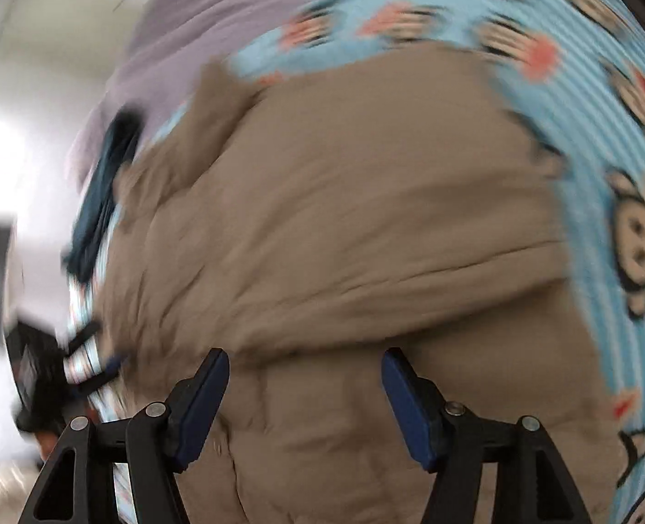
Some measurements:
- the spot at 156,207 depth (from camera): 10 in
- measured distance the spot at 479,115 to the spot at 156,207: 12 in
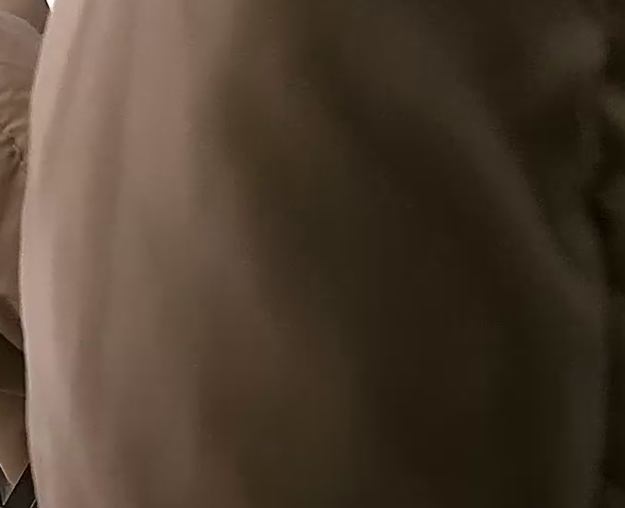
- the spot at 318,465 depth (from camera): 2 in
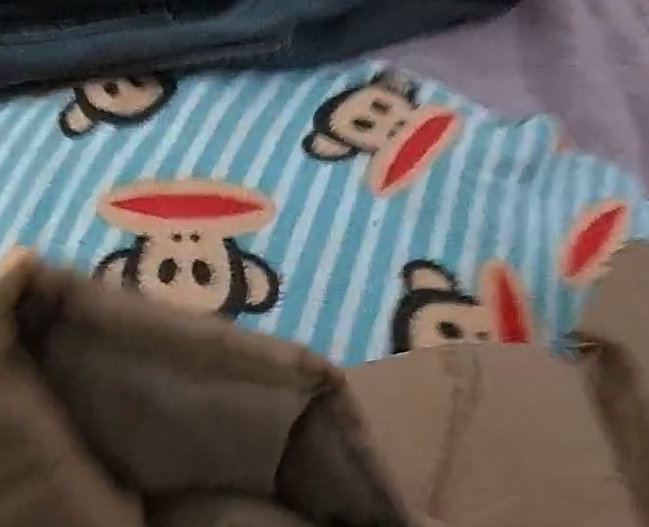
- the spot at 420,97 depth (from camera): 13 in
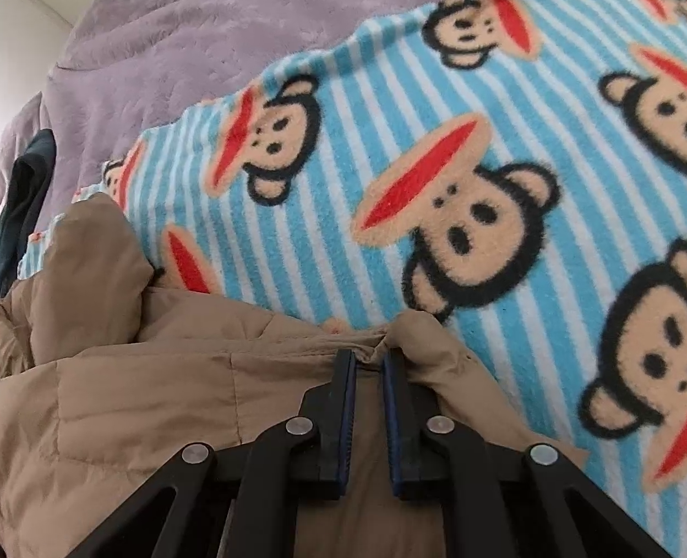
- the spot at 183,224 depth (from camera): 7 in
